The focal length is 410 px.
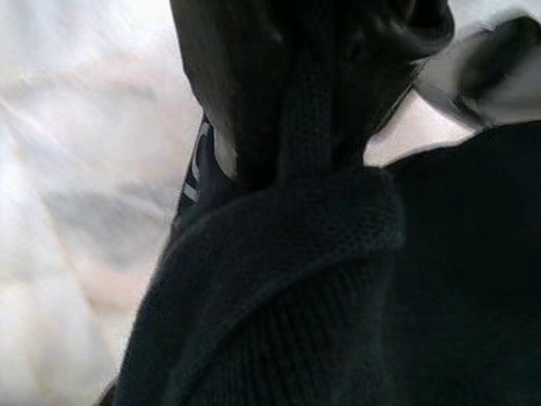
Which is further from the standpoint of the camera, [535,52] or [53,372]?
[53,372]

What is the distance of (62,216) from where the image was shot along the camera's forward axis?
0.708m

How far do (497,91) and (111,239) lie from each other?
0.624m

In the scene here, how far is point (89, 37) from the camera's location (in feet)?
2.108

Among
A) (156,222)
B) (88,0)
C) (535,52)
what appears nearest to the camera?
(535,52)

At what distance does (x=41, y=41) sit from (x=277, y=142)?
0.719m

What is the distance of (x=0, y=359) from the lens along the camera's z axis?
2.564ft

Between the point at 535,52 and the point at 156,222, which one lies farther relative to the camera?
the point at 156,222

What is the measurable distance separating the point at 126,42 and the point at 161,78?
74mm

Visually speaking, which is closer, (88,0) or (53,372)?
(88,0)

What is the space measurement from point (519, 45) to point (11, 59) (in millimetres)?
683

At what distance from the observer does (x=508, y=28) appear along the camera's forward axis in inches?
13.49

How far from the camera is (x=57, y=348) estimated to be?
782 mm

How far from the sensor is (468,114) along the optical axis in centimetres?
39.4

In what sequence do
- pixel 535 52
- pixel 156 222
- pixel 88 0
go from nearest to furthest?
1. pixel 535 52
2. pixel 88 0
3. pixel 156 222

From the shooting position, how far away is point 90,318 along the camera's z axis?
2.512 feet

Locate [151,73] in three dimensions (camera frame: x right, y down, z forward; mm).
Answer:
(-189, -207, 663)

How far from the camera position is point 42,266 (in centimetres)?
72.8

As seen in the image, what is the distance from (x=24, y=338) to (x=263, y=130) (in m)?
0.890

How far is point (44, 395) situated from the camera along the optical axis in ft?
2.662

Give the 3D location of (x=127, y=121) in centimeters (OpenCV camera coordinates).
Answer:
(-23.6, -13.5, 68.1)

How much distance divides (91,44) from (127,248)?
34.1cm

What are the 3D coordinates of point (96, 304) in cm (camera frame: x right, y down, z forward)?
(-32.4, 18.9, 75.8)
